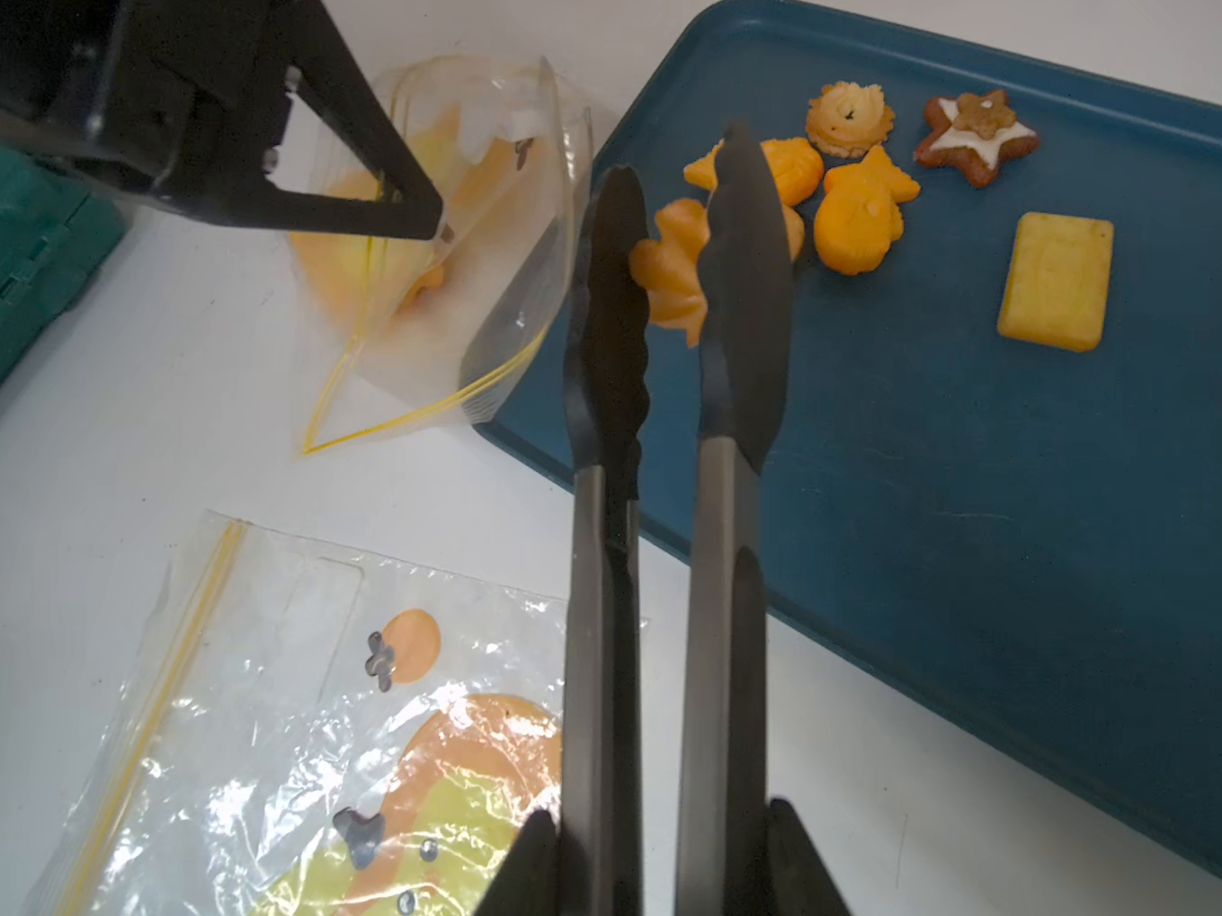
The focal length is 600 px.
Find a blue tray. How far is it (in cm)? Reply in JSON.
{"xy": [1152, 550], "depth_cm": 21.7}
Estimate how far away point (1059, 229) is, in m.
0.248
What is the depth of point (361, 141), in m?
0.200
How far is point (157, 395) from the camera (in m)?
0.326
